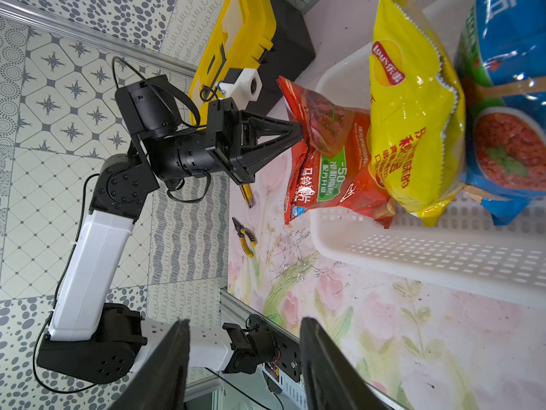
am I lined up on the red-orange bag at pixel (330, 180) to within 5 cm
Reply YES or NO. NO
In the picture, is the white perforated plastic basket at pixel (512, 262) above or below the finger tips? above
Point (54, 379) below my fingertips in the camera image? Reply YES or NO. YES
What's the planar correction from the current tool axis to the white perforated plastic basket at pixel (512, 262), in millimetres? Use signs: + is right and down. [255, 59]
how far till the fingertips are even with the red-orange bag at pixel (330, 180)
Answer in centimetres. 18.1
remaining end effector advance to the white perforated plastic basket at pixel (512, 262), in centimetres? 11.0
